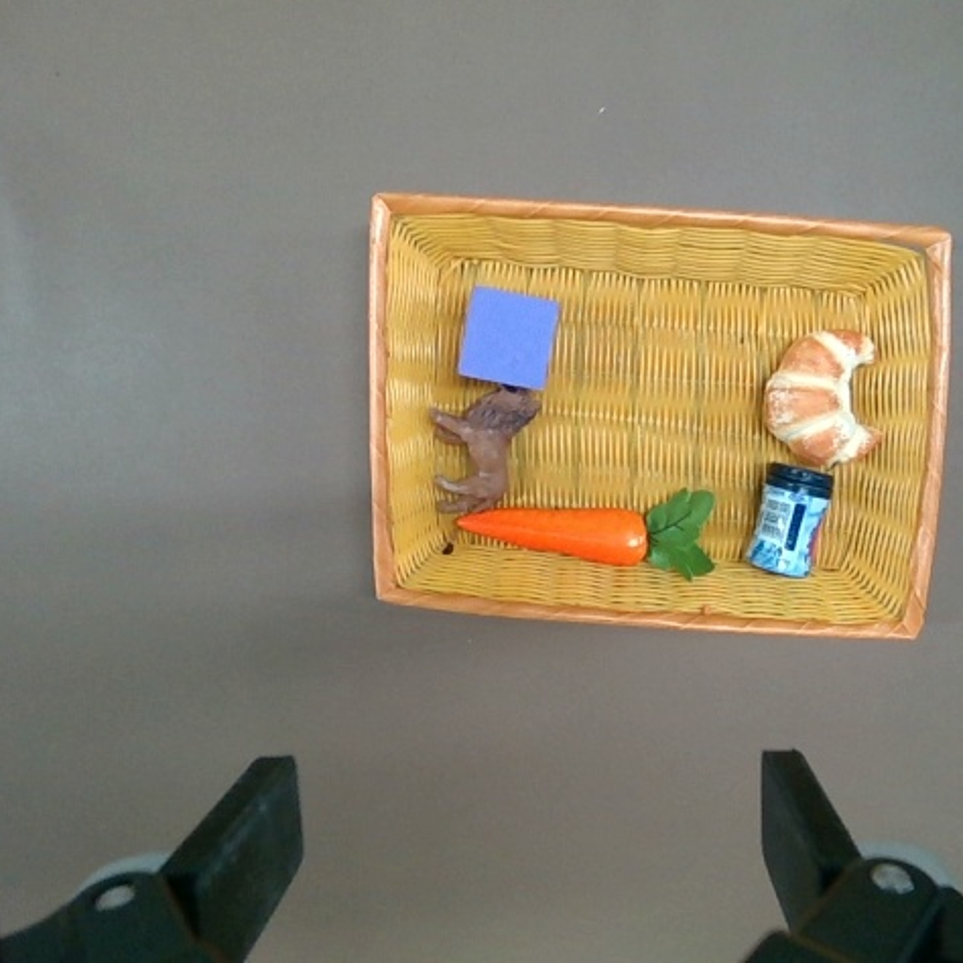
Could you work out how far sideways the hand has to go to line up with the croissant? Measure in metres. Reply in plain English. Around 0.173 m to the right.
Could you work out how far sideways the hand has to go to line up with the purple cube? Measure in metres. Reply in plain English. 0.036 m to the left.
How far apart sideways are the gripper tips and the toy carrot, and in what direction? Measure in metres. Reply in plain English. Should be 0.039 m to the right.
